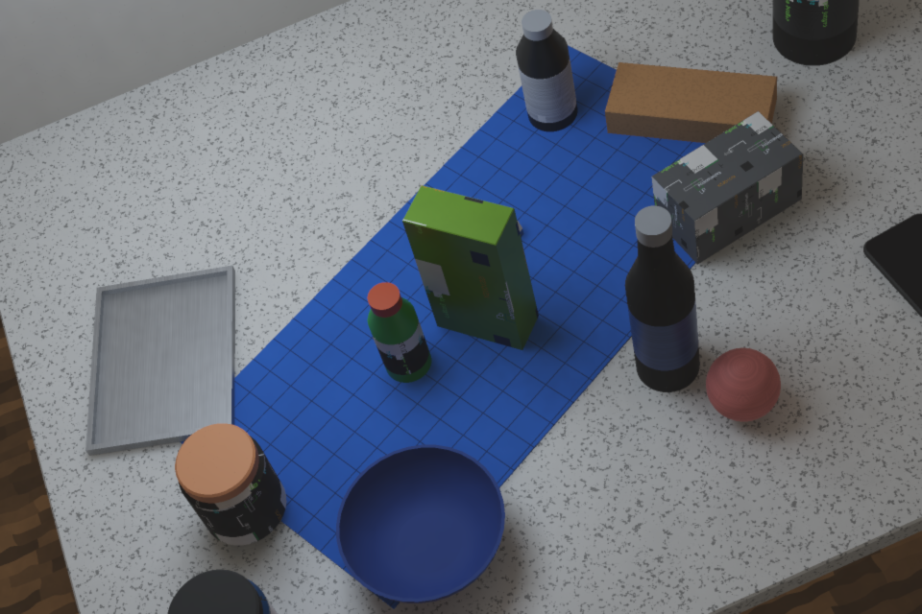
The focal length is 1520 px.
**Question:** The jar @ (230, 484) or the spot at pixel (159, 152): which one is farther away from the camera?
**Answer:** The spot at pixel (159, 152).

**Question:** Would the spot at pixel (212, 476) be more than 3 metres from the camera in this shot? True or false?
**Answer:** False.

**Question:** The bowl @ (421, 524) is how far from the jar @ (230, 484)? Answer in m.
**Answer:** 0.18 metres.

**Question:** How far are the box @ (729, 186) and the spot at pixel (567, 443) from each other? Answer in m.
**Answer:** 0.29 metres.

